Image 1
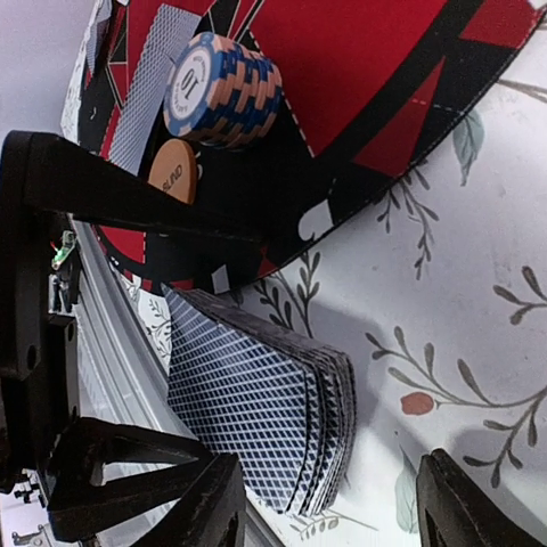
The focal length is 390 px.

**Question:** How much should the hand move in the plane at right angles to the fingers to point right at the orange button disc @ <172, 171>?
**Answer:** 2.9 inches left, 2.2 inches up

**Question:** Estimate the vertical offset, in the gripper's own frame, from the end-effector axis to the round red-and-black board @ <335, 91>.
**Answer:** 3.5 inches up

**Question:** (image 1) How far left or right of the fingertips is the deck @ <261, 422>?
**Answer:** 0.8 inches left

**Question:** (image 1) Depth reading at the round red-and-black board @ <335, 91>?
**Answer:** 4.4 inches

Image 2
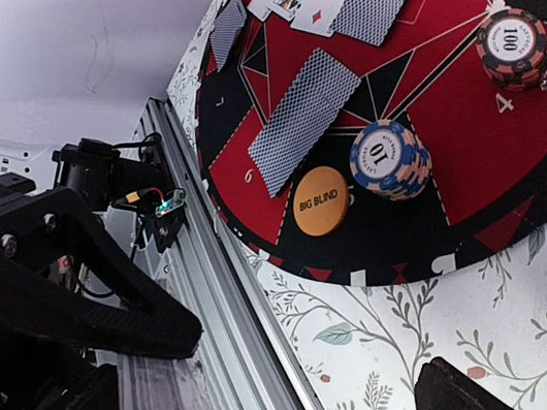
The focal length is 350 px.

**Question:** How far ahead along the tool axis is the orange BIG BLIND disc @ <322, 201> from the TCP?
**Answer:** 6.1 inches

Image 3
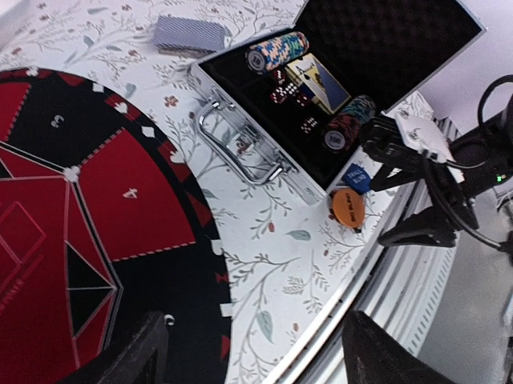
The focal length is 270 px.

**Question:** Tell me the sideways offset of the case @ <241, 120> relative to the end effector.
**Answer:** 0.6 inches left

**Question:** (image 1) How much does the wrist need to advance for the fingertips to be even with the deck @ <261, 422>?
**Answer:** 0.9 inches

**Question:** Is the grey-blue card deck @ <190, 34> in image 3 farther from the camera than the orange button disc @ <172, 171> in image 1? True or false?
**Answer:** true

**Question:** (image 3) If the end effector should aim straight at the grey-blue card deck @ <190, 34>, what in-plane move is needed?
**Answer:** 3.2 inches left, 5.3 inches up

